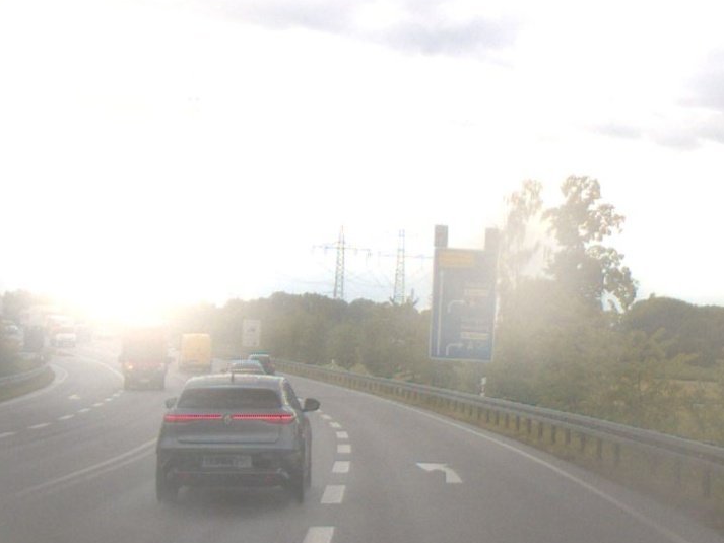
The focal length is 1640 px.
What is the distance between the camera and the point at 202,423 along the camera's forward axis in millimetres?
18445

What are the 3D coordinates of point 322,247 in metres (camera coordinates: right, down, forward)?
(-1.67, -0.98, 70.52)

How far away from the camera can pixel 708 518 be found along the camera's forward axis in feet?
59.3

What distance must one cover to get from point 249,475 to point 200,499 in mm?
623

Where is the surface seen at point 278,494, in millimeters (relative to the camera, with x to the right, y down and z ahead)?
(-934, 2388, 18367)

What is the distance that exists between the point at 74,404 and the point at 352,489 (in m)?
5.35

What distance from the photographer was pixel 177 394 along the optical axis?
18.3m

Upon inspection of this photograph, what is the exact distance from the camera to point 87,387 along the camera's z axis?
60.0ft

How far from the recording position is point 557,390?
2517 inches

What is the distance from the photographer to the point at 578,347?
6468 cm

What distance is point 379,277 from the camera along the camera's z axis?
232 feet

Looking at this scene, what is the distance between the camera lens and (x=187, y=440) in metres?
18.5

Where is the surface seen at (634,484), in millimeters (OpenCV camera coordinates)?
(3903, 2903, 23230)

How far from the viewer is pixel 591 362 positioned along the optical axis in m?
56.3
